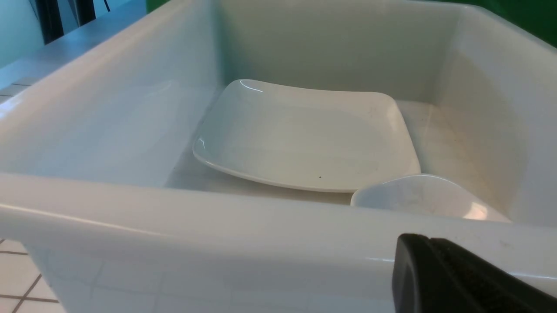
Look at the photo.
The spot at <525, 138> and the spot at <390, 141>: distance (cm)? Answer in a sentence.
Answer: The spot at <525, 138> and the spot at <390, 141> are 13.7 cm apart.
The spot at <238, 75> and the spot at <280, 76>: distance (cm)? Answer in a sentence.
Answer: The spot at <238, 75> and the spot at <280, 76> are 6.3 cm apart.
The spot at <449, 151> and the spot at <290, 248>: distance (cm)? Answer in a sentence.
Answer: The spot at <449, 151> and the spot at <290, 248> are 39.9 cm apart.
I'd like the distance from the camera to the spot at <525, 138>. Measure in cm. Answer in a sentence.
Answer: The range from the camera to the spot at <525, 138> is 36.3 cm.
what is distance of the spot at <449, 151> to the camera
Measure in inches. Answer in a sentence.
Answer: From the lens, the spot at <449, 151> is about 18.5 in away.
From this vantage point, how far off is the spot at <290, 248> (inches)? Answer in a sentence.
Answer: From the viewpoint of this photo, the spot at <290, 248> is 4.9 in away.
